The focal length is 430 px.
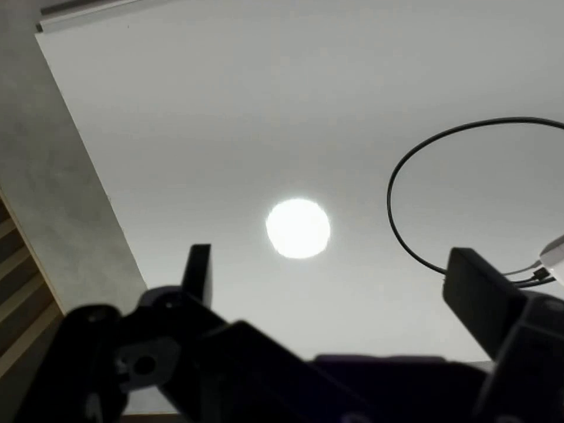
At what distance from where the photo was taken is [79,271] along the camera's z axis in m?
0.659

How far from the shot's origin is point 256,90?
500mm

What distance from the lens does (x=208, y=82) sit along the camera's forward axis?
0.498 m

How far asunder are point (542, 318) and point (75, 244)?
644mm

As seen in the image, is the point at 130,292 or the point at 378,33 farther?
the point at 130,292

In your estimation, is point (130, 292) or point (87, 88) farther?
point (130, 292)

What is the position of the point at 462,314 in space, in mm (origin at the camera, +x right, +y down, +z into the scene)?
(62, 35, 153)

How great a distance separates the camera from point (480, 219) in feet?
1.870

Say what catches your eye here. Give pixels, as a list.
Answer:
- cable (516, 120)

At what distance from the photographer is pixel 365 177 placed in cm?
54.8

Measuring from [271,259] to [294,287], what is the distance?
59 mm

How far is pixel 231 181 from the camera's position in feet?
1.843

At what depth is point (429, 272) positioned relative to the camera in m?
0.618

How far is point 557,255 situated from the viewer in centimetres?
57.2

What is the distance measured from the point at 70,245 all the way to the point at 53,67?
0.266 meters

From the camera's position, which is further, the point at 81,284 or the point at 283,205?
the point at 81,284

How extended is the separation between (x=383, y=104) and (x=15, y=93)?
451 mm

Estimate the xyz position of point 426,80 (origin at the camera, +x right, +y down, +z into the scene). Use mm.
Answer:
(158, -144, 487)
